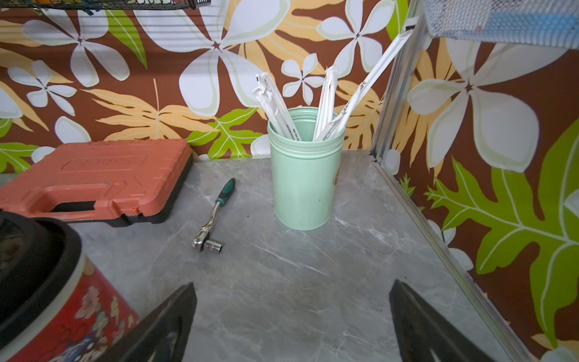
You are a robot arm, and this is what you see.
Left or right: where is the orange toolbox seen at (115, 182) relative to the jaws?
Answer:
left
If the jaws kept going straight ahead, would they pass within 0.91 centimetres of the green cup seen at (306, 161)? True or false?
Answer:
false
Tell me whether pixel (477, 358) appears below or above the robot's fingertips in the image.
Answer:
below
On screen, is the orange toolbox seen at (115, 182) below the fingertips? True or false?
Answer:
false
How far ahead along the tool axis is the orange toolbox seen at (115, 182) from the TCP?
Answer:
~23.6 centimetres
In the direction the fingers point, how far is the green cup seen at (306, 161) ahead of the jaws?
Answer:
~17.7 centimetres
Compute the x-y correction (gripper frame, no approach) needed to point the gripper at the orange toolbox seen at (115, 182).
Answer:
left by 29.1 centimetres, down by 6.6 centimetres
